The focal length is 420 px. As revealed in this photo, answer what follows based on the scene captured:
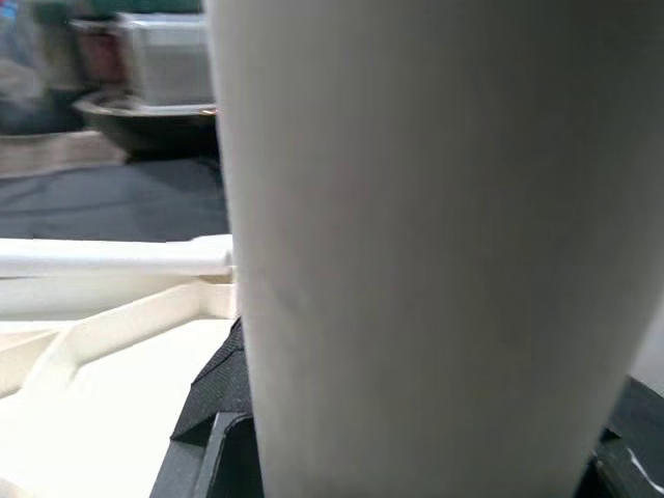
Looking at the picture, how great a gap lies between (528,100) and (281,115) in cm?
2.4

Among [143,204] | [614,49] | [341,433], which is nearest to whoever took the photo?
[614,49]

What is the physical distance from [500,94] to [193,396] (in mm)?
64

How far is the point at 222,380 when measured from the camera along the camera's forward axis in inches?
2.75

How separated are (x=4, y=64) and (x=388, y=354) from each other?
1.09 m

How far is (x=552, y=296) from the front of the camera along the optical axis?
0.147 ft

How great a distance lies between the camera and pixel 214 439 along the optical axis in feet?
0.20

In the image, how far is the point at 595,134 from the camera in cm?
3.8

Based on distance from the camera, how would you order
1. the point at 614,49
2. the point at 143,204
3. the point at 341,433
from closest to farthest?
the point at 614,49 → the point at 341,433 → the point at 143,204

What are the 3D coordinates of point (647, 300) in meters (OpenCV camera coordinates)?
(0.039, 0.007, 0.050)

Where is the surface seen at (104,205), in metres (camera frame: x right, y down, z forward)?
(-0.293, -0.049, 0.536)

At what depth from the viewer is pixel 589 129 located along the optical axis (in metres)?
0.04

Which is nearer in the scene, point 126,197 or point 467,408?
point 467,408

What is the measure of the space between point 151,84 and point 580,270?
0.76 meters

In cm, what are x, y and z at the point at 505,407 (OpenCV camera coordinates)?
(2.2, 2.0, 5.1)

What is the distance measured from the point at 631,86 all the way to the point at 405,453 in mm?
49

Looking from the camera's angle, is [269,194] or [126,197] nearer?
[269,194]

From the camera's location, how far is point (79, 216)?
1.647 ft

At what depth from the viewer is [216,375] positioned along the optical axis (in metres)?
0.07

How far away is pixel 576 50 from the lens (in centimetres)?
3.5

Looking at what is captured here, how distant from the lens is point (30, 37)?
2.796 feet

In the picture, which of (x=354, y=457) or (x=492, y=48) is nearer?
(x=492, y=48)
